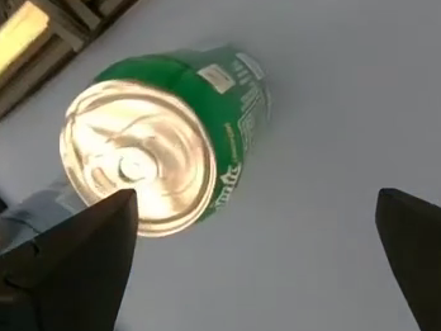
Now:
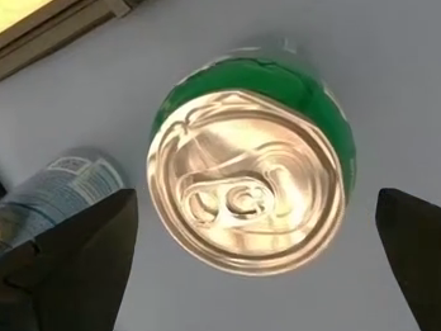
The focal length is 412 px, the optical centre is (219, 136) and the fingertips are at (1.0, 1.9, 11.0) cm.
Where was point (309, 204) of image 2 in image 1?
[189, 166]
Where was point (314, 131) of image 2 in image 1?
[178, 102]
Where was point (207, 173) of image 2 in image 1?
[101, 149]
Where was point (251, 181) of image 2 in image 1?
[134, 151]
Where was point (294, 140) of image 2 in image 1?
[163, 112]
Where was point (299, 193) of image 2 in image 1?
[179, 157]
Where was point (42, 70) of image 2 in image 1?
[28, 108]
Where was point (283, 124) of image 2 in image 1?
[153, 101]
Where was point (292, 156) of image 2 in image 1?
[163, 126]
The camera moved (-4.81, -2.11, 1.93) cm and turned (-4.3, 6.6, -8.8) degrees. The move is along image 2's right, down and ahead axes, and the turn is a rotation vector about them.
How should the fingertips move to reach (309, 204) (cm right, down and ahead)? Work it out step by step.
Match in image 1: (189, 166)
Lens distortion: small
With the camera's turn undone = (189, 166) rotated by (4.3, -6.6, 8.8) degrees = (139, 127)
Disparity in x = 139 - 309 = -170 px
Pixels from centre = 139 - 219 = -80 px
Depth = (focal length * move right - pixels from centre * move ahead) / disparity = (412 * (-4.81) - (-80) * 1.93) / (-170) = (-1981.72 - (-154.4)) / (-170) = -1827.32 / (-170) = 10.7 cm
Right of the camera = (x - centre x) * depth / focal length = (309 - 219) * 10.7 / 412 = 2.3 cm
Down from the camera = (y - centre y) * depth / focal length = (204 - 136) * 10.7 / 412 = 1.8 cm
Offset = (right, down, depth) - fingertips = (2.3, 1.8, 10.7) - (1.0, 1.9, 11.0) = (1.3, -0.1, -0.3) cm
Between the fingers? yes
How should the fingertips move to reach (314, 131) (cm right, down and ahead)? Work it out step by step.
Match in image 1: (178, 102)
Lens distortion: small
With the camera's turn undone = (178, 102) rotated by (4.3, -6.6, 8.8) degrees = (137, 60)
Disparity in x = 137 - 314 = -177 px
Pixels from centre = 137 - 219 = -82 px
Depth = (focal length * move right - pixels from centre * move ahead) / disparity = (412 * (-4.81) - (-82) * 1.93) / (-177) = (-1981.72 - (-158.26)) / (-177) = -1823.46 / (-177) = 10.3 cm
Right of the camera = (x - centre x) * depth / focal length = (314 - 219) * 10.3 / 412 = 2.4 cm
Down from the camera = (y - centre y) * depth / focal length = (131 - 136) * 10.3 / 412 = -0.1 cm
Offset = (right, down, depth) - fingertips = (2.4, -0.1, 10.3) - (1.0, 1.9, 11.0) = (1.4, -2.0, -0.7) cm
Between the fingers? no
